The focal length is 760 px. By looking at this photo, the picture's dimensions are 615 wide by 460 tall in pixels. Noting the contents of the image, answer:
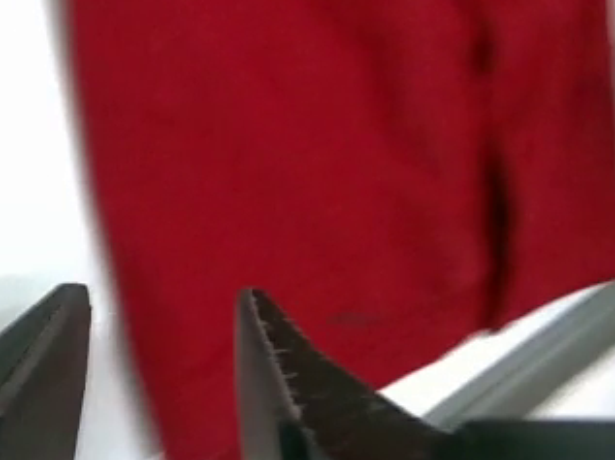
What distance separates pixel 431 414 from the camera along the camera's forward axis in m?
0.313

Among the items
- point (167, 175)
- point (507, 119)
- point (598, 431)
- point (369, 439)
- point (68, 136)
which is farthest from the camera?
point (507, 119)

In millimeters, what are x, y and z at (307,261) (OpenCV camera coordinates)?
(-1, 10, 250)

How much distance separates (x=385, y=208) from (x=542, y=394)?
0.150 meters

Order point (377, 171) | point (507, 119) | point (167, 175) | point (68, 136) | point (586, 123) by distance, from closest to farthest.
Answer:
point (68, 136) → point (167, 175) → point (377, 171) → point (507, 119) → point (586, 123)

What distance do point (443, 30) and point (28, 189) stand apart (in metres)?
0.166

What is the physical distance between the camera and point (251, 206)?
230 mm

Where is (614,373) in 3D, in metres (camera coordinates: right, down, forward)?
(0.153, 0.073, 0.415)

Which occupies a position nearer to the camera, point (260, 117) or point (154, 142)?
point (154, 142)

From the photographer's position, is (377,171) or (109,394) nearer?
(109,394)

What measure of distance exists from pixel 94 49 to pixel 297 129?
2.92 inches

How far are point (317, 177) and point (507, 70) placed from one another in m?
0.107

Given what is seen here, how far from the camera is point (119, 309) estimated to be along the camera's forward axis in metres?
0.203

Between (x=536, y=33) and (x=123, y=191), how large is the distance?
0.644ft

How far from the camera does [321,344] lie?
0.260 m

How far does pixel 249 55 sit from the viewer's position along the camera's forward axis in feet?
0.729

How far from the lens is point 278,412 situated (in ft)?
0.281

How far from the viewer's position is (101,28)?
188mm

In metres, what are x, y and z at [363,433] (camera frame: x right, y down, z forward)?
(0.005, 0.021, 0.079)

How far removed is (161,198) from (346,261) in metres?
0.079

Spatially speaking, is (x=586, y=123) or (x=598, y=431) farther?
(x=586, y=123)

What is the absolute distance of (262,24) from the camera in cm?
22.4

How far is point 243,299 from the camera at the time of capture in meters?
0.131
